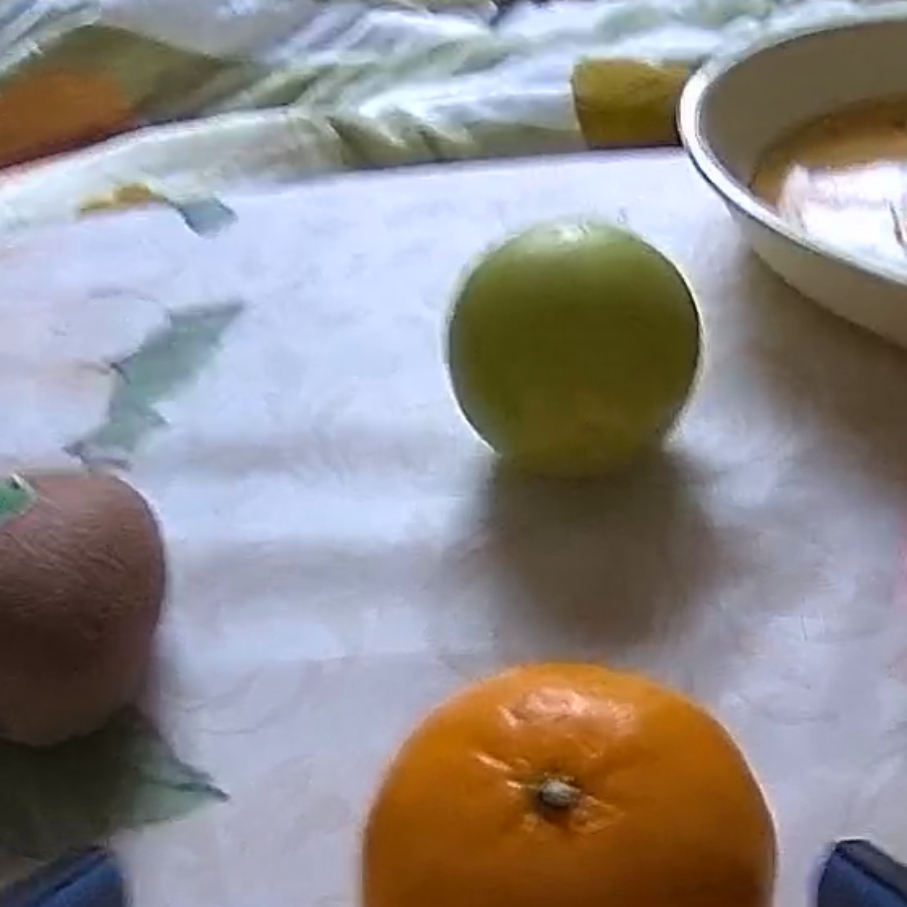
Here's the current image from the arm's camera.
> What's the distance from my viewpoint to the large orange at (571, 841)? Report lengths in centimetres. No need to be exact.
14cm or so.
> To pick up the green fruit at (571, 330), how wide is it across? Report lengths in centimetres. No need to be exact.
Approximately 5cm.
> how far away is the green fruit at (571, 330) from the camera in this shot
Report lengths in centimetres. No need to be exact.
23cm.
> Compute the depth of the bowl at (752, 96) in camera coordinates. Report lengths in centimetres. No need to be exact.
Around 34cm.
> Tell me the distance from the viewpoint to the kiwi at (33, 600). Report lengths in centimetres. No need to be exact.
20cm from the camera.
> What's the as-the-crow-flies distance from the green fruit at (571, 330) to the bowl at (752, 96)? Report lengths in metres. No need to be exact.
Approximately 0.16m.
